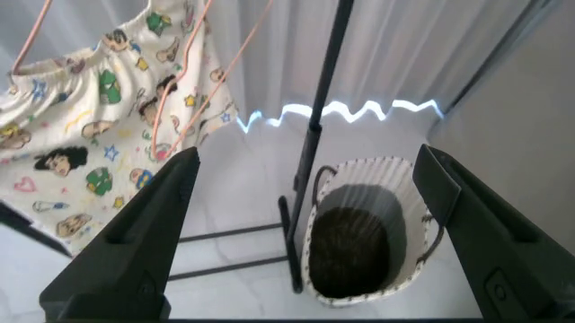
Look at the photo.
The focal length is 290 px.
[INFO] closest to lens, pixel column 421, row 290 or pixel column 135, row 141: pixel column 135, row 141
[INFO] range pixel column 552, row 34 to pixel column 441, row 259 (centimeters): 92.8
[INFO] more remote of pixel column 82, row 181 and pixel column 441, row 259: pixel column 441, row 259
